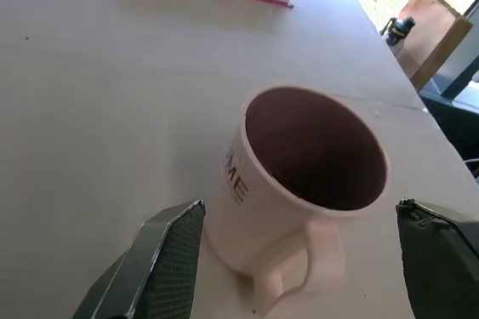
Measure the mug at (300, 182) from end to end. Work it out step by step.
True span ≈ 12.5 cm
Endpoints: (254, 299), (334, 100)
Apparent span = √((334 - 254)² + (299 - 100)²) = 214 px
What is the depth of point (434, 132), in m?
0.424
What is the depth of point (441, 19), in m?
0.945
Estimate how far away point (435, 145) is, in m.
0.404
